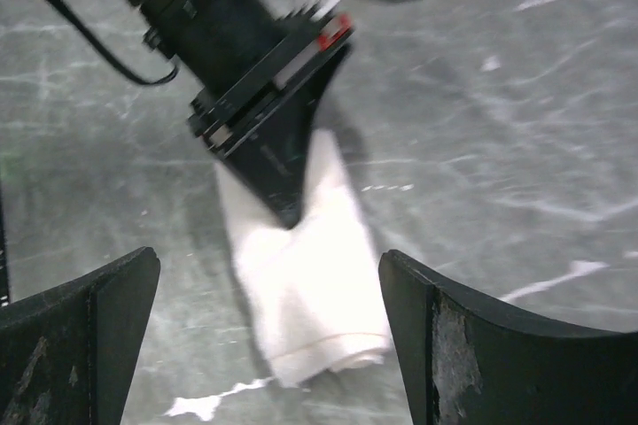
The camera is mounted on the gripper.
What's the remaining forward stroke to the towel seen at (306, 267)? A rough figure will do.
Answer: 5 cm
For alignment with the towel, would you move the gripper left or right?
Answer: right
